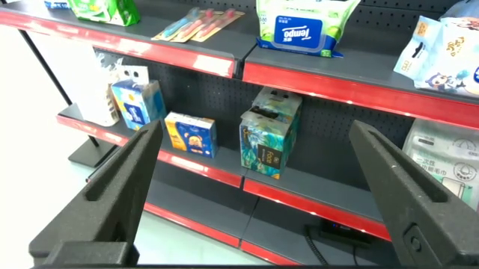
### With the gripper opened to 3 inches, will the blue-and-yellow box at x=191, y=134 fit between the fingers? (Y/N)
N

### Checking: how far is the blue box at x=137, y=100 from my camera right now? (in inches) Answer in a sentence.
The blue box at x=137, y=100 has a depth from the camera of 30.4 inches.

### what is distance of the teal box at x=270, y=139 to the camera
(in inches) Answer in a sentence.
Relative to the camera, the teal box at x=270, y=139 sits at a depth of 25.7 inches.

